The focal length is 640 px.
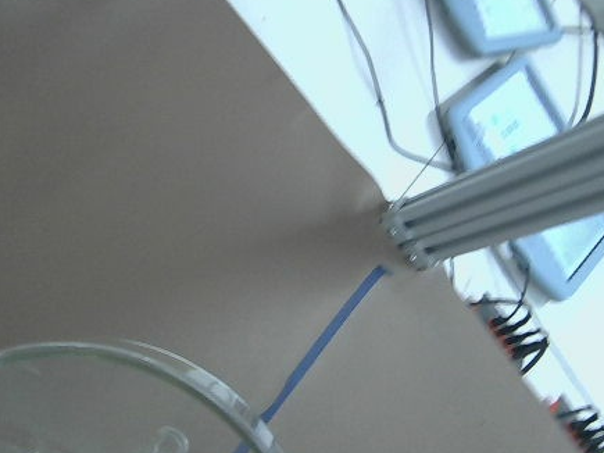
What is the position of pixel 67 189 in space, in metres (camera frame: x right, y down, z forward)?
(-0.172, -0.027, 0.464)

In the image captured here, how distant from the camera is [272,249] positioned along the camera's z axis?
0.532m

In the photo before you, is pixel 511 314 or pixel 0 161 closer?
pixel 0 161

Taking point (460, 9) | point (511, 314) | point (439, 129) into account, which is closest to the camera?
point (511, 314)

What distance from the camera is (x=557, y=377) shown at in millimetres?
815

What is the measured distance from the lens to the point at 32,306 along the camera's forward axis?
43.3cm

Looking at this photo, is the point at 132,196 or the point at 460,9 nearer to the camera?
the point at 132,196

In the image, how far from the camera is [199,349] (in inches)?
18.91

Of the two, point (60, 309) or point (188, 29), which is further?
point (188, 29)

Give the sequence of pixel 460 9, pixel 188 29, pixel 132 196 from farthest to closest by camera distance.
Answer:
pixel 460 9 > pixel 188 29 > pixel 132 196

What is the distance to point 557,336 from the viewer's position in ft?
2.748

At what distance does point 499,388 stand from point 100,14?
0.485 meters

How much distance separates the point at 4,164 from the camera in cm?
44.6

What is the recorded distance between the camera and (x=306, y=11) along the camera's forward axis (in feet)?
2.403

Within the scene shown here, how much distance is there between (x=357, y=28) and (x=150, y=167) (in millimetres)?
393

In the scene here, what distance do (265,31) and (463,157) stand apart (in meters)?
0.304

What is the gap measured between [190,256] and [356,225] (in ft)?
0.535

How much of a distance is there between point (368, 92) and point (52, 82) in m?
0.383

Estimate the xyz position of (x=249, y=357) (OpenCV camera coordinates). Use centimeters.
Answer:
(-4.1, 10.2, 49.7)

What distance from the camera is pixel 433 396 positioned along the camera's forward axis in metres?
0.573

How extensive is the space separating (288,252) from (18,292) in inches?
8.38

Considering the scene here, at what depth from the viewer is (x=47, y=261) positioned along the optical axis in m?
0.445

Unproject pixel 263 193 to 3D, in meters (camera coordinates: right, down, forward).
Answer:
(-0.033, -0.028, 0.543)
